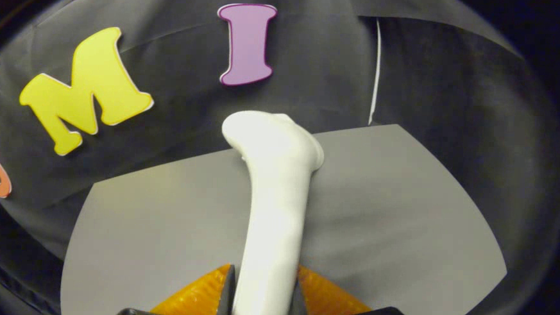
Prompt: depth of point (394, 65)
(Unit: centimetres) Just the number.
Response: 40.6

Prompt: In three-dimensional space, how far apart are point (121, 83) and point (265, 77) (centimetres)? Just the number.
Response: 37.3

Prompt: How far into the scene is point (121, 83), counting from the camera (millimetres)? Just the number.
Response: 363

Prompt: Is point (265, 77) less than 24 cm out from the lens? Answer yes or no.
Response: no

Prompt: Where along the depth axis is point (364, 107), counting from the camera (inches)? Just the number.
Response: 22.2

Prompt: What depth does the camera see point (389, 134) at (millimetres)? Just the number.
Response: 276

